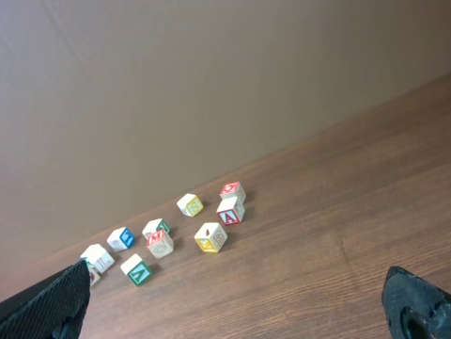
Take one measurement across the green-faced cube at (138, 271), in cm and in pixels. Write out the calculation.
Actual size ≈ 4.4 cm
Endpoints: (126, 259), (147, 280)
Size in the image = √((147 - 126)² + (280 - 259)²) = 30 px
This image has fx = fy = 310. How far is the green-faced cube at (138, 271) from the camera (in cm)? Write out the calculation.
Depth = focal length · actual size / size in the image = 310 · 4.4 / 30 = 45.5 cm
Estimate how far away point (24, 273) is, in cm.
69.4
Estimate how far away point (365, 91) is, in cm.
58.3
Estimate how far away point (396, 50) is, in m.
0.55
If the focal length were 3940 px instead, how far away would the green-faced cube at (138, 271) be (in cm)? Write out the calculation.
Depth = focal length · actual size / size in the image = 3940 · 4.4 / 30 = 577.9 cm
